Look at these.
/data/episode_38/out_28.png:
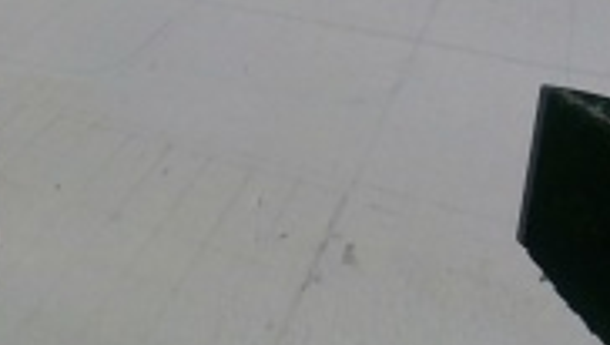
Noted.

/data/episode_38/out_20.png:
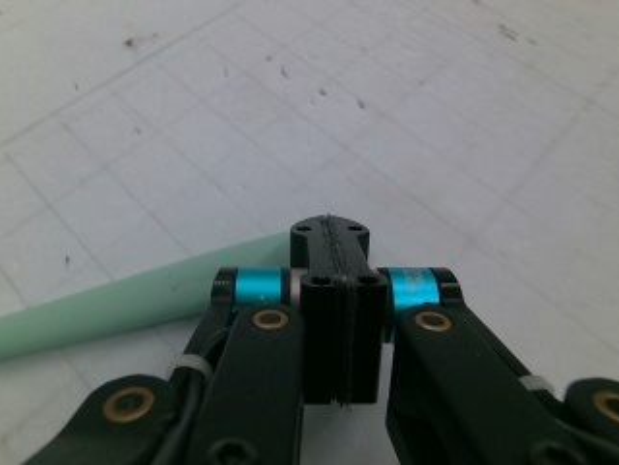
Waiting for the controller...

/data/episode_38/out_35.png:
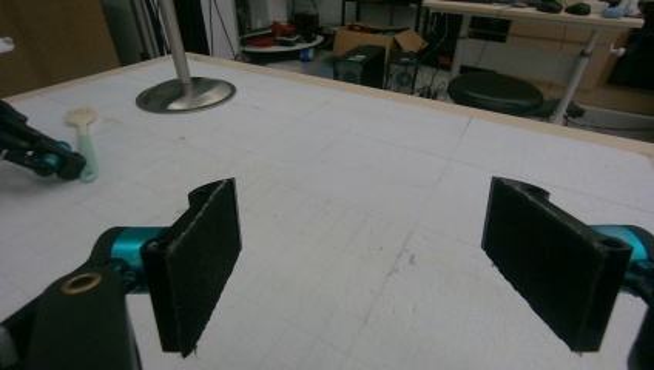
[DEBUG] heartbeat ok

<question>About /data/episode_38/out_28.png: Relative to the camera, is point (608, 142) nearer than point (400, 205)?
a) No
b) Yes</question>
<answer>b</answer>
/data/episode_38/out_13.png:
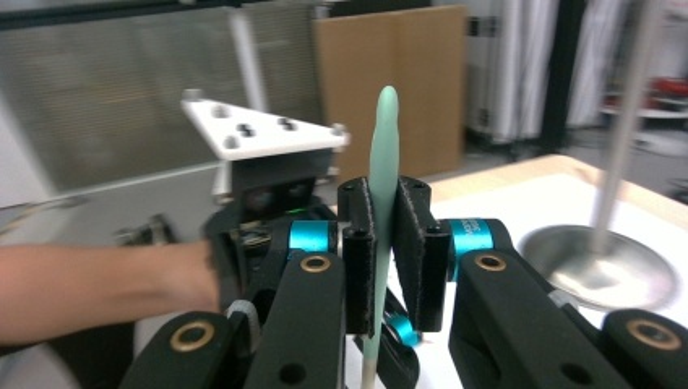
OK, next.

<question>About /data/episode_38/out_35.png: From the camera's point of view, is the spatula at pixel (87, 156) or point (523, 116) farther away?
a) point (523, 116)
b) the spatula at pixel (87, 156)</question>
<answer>a</answer>
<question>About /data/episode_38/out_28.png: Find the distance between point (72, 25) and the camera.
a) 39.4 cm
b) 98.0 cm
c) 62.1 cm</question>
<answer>a</answer>
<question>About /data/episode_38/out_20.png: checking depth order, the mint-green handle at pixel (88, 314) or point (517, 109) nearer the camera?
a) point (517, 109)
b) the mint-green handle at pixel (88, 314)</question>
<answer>b</answer>
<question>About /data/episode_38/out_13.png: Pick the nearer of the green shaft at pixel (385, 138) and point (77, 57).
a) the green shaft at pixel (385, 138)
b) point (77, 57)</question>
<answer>a</answer>
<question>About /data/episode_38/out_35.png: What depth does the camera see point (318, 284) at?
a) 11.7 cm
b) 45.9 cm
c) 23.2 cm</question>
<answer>c</answer>
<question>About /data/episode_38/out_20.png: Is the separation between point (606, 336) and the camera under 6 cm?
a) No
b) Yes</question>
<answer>a</answer>
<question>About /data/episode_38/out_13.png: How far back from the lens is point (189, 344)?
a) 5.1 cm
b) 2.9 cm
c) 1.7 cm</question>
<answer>a</answer>
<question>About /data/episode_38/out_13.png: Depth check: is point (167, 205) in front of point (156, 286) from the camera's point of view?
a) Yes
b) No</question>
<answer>b</answer>
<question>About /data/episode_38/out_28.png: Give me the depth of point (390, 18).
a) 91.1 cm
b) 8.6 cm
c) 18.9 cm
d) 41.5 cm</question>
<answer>d</answer>
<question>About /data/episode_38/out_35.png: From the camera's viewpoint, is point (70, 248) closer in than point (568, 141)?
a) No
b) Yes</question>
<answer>b</answer>
